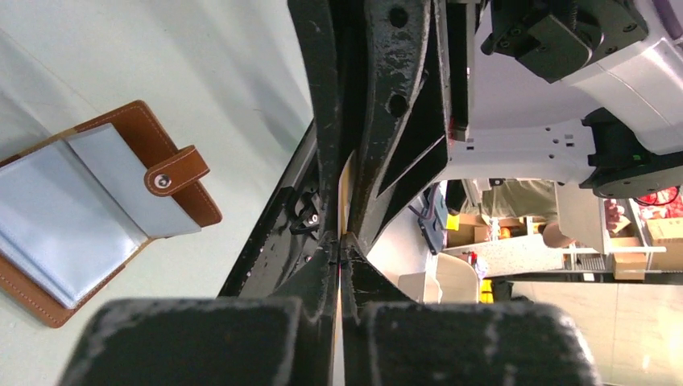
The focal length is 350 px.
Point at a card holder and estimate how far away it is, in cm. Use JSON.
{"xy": [146, 173], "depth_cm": 22.6}
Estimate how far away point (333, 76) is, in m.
0.129
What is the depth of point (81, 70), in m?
0.260
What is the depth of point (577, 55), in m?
0.204
